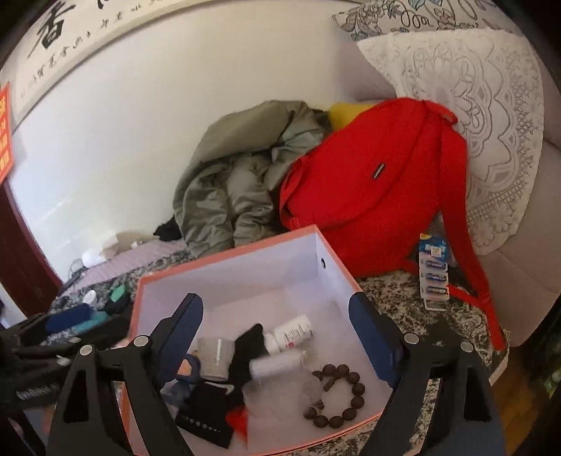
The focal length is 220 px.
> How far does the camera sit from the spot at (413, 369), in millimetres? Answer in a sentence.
The distance from the camera to the spot at (413, 369) comes out to 49 millimeters.
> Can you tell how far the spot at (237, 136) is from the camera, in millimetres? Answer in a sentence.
The spot at (237, 136) has a depth from the camera of 467 millimeters.
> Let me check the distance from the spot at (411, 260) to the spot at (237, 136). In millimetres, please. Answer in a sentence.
The estimated distance from the spot at (237, 136) to the spot at (411, 260) is 484 millimeters.
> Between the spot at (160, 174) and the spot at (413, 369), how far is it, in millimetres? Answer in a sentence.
A straight line from the spot at (413, 369) to the spot at (160, 174) would be 844 millimeters long.
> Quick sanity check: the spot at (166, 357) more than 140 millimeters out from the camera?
No
